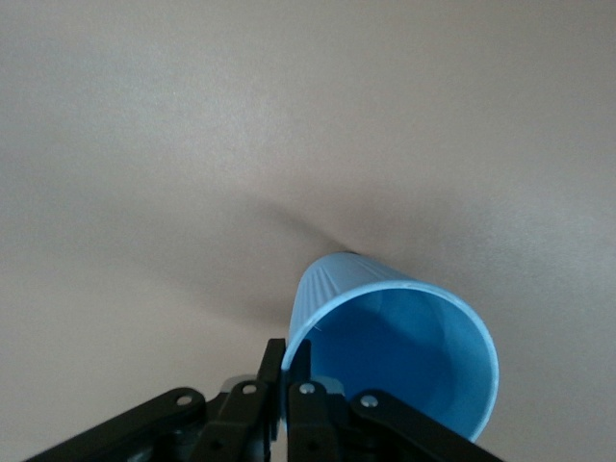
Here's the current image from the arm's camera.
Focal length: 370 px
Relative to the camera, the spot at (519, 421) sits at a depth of 0.259 m.
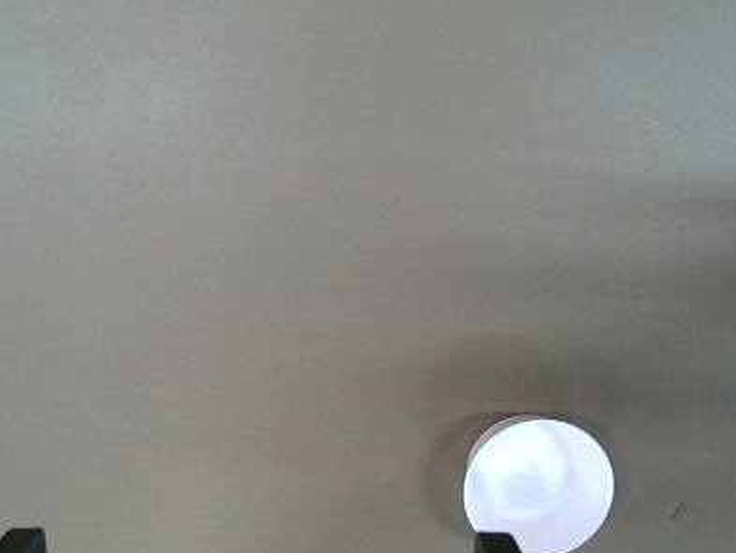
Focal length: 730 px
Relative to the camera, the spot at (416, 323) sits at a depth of 0.598 m.
